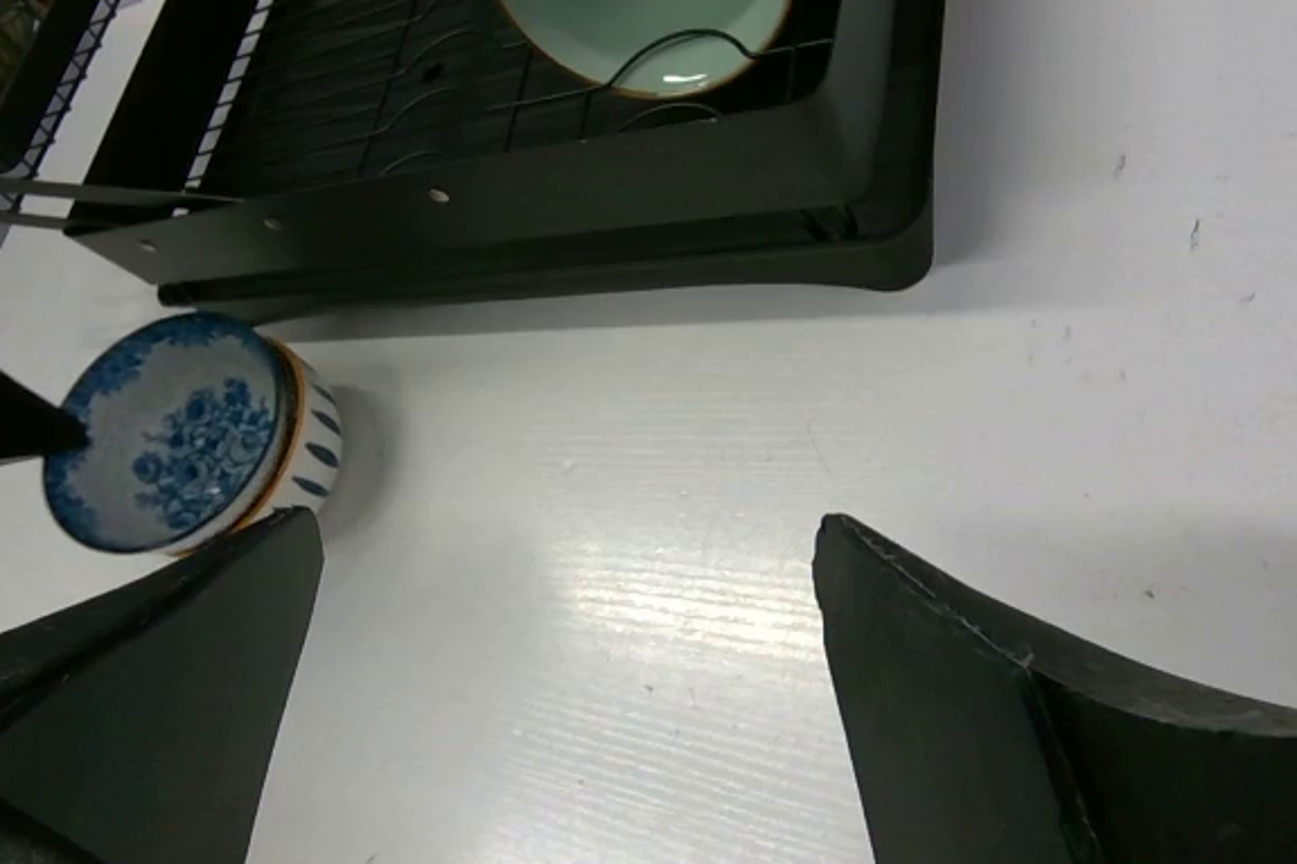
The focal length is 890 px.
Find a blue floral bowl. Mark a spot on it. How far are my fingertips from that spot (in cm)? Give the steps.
Where the fingertips would meet: at (561, 533), depth ≈ 14.9 cm
Blue floral bowl: at (181, 413), depth ≈ 43.4 cm
Ahead = object depth − fingertip depth = 43.4 − 14.9 = 28.5 cm
Right of the fingertips ≈ -19.7 cm
Down from the fingertips ≈ -2.3 cm
Straight-line distance = √(ahead² + right² + down²) = √(28.5² + (-19.7)² + (-2.3)²) = 34.7 cm
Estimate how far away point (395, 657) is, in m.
0.39
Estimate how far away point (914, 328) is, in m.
0.33
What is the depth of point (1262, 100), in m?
0.30
